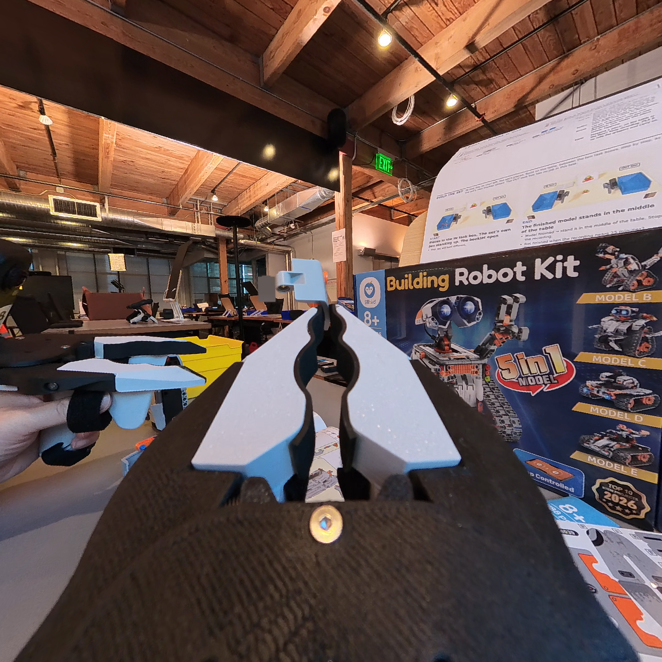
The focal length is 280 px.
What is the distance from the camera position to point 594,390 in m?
0.223

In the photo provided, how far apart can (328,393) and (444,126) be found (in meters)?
4.849

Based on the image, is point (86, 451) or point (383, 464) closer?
point (383, 464)

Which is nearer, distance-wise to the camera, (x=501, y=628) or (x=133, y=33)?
(x=501, y=628)

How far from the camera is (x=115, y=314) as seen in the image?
2394 mm

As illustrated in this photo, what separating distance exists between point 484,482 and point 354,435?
0.030 m

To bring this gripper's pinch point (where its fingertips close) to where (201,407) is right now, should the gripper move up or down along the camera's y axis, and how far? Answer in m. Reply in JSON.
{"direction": "down", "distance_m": 0.035}

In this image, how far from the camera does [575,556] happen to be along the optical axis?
18.7cm

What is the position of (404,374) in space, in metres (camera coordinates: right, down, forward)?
(0.024, 0.014, 0.089)

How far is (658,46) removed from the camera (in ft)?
9.257

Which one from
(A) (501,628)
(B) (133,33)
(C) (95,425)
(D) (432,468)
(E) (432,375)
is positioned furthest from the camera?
(B) (133,33)

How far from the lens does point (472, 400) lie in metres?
0.301

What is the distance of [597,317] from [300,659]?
0.927ft

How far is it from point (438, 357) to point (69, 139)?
6228mm

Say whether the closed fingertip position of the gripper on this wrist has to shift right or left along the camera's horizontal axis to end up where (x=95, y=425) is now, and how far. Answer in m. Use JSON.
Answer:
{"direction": "left", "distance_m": 0.189}

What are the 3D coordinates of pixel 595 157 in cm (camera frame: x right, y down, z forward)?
(33.3, -21.9, 35.0)

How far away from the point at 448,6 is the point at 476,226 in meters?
3.472

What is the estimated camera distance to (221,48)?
8.775 ft

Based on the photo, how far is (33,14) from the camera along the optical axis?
1.911 m

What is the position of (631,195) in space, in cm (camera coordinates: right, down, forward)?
(34.2, -15.4, 31.7)

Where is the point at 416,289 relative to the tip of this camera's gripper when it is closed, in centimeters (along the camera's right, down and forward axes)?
(10.7, -3.8, 18.9)

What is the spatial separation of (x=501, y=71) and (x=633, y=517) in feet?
15.077

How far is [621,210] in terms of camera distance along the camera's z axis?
32.0 cm

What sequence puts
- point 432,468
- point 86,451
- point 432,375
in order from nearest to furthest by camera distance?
point 432,468 < point 432,375 < point 86,451

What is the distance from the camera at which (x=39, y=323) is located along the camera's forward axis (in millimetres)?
1634

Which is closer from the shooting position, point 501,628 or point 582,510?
point 501,628

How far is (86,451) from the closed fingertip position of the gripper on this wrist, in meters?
0.289
